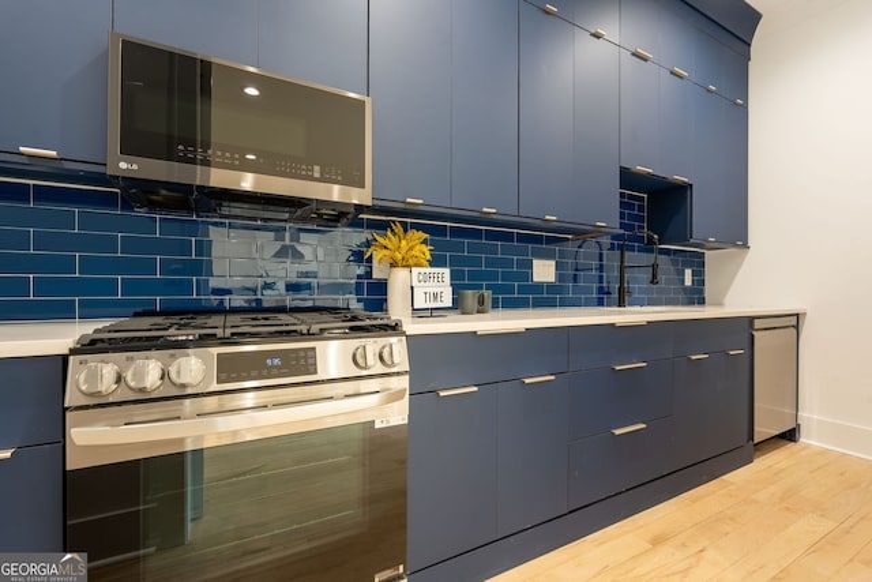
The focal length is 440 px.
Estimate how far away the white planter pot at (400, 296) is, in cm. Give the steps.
Edge pixels: (398, 266), (400, 319)
Physical span ≈ 22.3 cm
Span in the image = sqrt((400 - 398)^2 + (319 - 266)^2) = 53 px
Depth = focal length * physical span / span in the image = 440 * 22.3 / 53 = 185.1 cm
